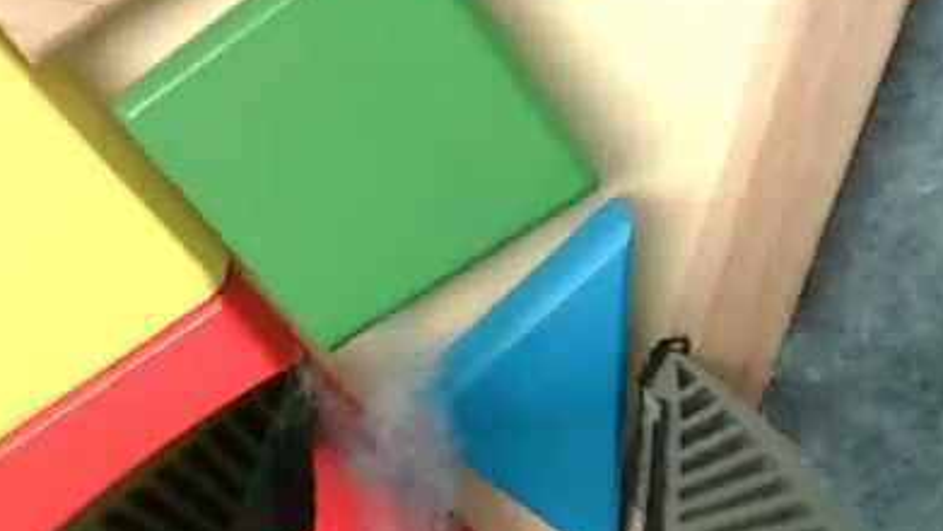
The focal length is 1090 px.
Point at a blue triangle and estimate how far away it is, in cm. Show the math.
Pixel: (534, 380)
Endpoints: (439, 375), (625, 382)
Span in the image = sqrt((625 - 439)^2 + (382 - 375)^2) = 186 px
True span ≈ 2.1 cm
Distance = focal length * true span / span in the image = 1090 * 2.1 / 186 = 12.3 cm
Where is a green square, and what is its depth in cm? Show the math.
Pixel: (358, 129)
Endpoints: (217, 230), (503, 32)
Span in the image = sqrt((503 - 217)^2 + (230 - 32)^2) = 348 px
True span ≈ 3.6 cm
Distance = focal length * true span / span in the image = 1090 * 3.6 / 348 = 11.3 cm
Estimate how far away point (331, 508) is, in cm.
13.0
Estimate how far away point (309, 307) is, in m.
0.120
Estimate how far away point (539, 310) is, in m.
0.120
